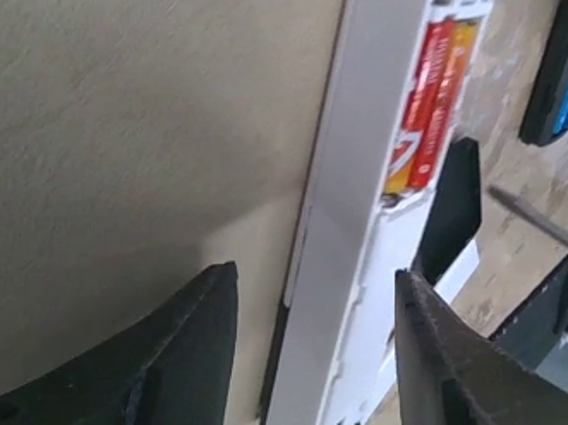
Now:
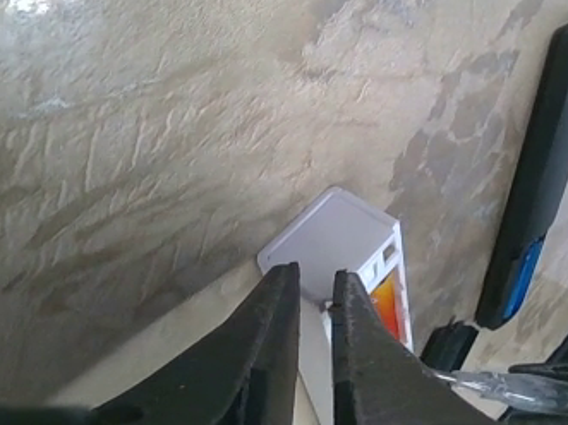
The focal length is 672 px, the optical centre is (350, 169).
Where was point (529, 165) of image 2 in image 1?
out of view
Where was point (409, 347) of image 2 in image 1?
on the gripper
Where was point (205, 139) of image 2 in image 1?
out of view
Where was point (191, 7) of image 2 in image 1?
out of view
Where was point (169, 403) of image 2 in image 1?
on the gripper
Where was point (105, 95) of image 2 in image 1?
out of view
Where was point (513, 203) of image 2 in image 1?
out of view
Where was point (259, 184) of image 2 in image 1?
out of view
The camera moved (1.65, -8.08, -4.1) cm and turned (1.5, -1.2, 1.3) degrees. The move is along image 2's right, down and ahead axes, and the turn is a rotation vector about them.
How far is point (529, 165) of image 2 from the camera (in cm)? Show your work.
Match in image 1: out of view, so can't triangulate
Depth by eye ≈ 26.7 cm
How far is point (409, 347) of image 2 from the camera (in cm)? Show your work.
Match in image 1: it moves with the camera, so can't triangulate
Depth by eye ≈ 9.6 cm
